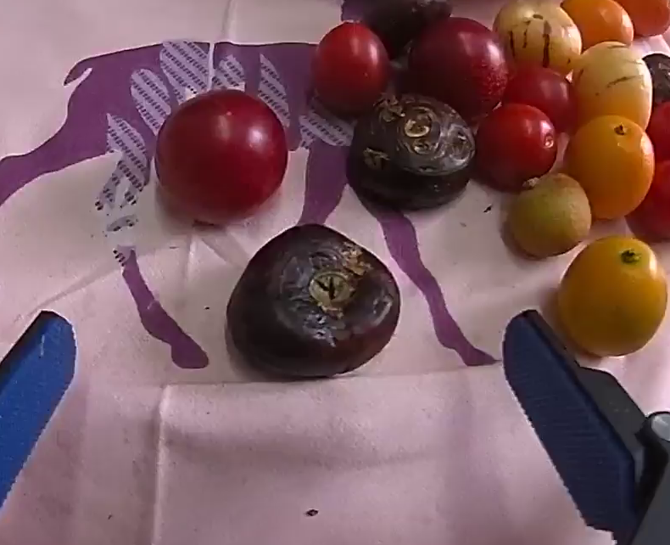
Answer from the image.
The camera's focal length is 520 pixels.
Prompt: Tell me the distance between the camera and the surface at (466, 421). [millimetres] Roughly is fine. Use a full sentence.
Response: The surface at (466, 421) has a depth from the camera of 146 millimetres.

Prompt: Estimate the true distance between the dark brown fruit at (313, 301) and the surface at (143, 519). [millimetres] Roughly is fine. Use a full sentence.
Response: The segment joining the dark brown fruit at (313, 301) and the surface at (143, 519) has a length of 76 millimetres.

Prompt: Relative to the camera, is the surface at (516, 161) nearer than the surface at (667, 425)?
Response: no

Prompt: How much deeper does the surface at (31, 271) sit in the image than the surface at (143, 519) (millimetres)? Roughly is fine. Use a full sentence.
Response: Behind the surface at (143, 519), at a greater camera distance, sits the surface at (31, 271), by 24 millimetres.

Prompt: What depth would a depth sensor at the camera report for the dark brown fruit at (313, 301) (millimetres)? Roughly is fine. Use a full sentence.
Response: The camera is separated from the dark brown fruit at (313, 301) by 137 millimetres.

Prompt: Give me the depth of the surface at (222, 267). [millimetres] Roughly is fine. Use a full sentence.
Response: The z-distance from the camera to the surface at (222, 267) is 159 millimetres.

Prompt: Is the surface at (14, 543) in excess of 200 millimetres from the lens?
Response: no

